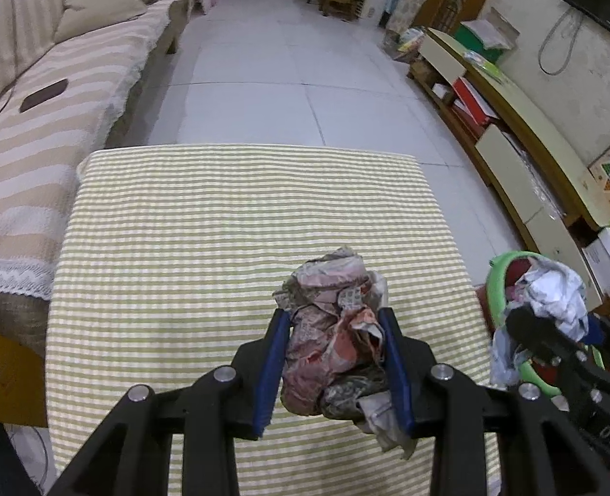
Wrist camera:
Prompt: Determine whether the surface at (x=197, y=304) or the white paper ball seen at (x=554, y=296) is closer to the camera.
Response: The white paper ball seen at (x=554, y=296).

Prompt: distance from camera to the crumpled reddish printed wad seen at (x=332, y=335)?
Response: 99mm.

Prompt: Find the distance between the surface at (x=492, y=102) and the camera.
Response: 1079mm.

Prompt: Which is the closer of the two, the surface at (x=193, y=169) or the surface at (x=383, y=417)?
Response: The surface at (x=383, y=417).

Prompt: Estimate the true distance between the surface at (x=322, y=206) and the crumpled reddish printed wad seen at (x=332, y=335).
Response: 293mm.

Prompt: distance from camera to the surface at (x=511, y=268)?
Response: 400mm.

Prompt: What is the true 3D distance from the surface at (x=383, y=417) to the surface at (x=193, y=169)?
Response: 374mm.

